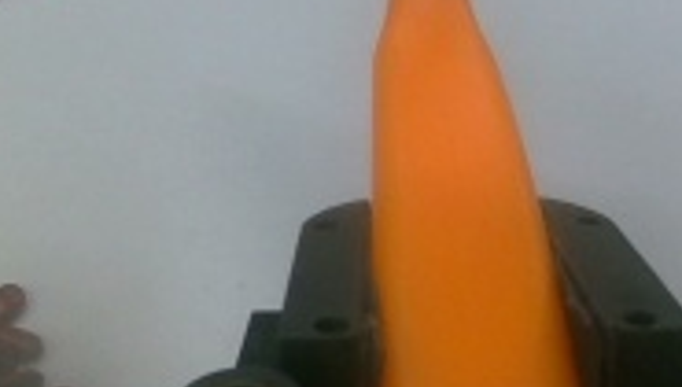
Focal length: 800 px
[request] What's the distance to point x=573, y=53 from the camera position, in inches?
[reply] 10.4
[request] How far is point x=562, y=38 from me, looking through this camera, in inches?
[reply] 10.7
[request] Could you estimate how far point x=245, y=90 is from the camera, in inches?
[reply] 10.1
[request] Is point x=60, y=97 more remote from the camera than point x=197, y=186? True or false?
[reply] True
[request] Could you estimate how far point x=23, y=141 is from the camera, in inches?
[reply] 9.6
